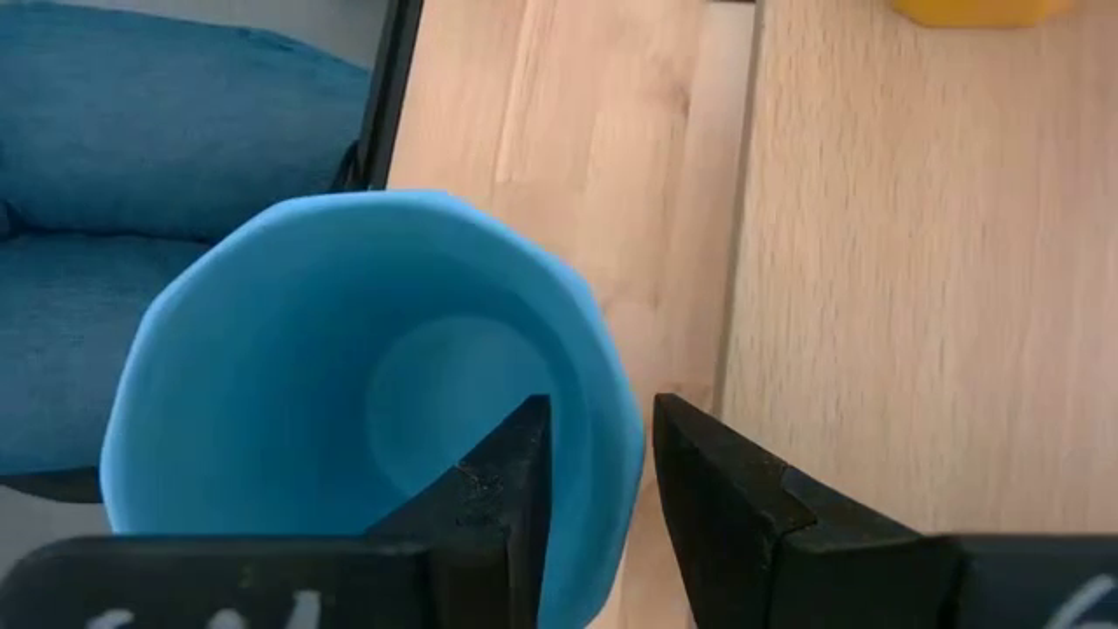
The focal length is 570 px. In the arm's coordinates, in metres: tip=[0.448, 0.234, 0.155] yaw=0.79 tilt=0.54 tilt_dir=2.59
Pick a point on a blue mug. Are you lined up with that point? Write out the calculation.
Blue mug: at (350, 385)
Where the gripper would land: (607, 416)
Gap right in the picture ~ -0.071 m
Gap up in the picture ~ 0.007 m
Picture right, in the arm's axes = (cos(yaw), sin(yaw)) = (cos(0.79), sin(0.79)) = (0.704, 0.710)
Picture up, in the arm's axes = (-sin(yaw), cos(yaw)) = (-0.710, 0.704)
Move = gap right * picture right + gap up * picture up = -0.071 * (0.704, 0.710) + 0.007 * (-0.710, 0.704) = (-0.055, -0.045) m
Target = tip + move = (0.448, 0.234) + (-0.055, -0.045) = (0.393, 0.189) m
Distance to move = sqrt((-0.055)**2 + (-0.045)**2) = 0.071 m
Lined up (within 0.02 m)? 0.071 >= 0.02, so no
